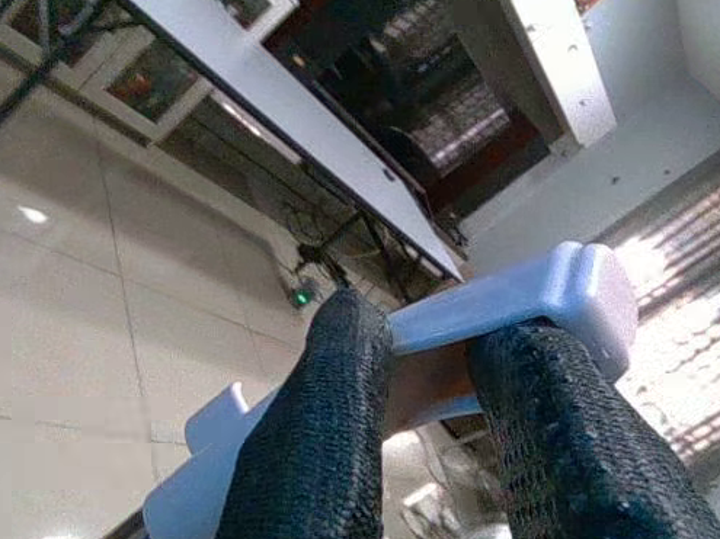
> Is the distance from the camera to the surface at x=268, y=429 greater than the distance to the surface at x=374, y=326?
nope
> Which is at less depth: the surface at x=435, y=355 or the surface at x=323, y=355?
surface at x=323, y=355
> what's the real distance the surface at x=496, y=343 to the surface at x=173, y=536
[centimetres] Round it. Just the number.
9
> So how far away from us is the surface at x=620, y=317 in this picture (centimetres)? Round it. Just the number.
9
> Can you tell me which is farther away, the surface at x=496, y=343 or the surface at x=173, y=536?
surface at x=173, y=536
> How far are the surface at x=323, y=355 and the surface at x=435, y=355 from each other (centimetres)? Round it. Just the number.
3
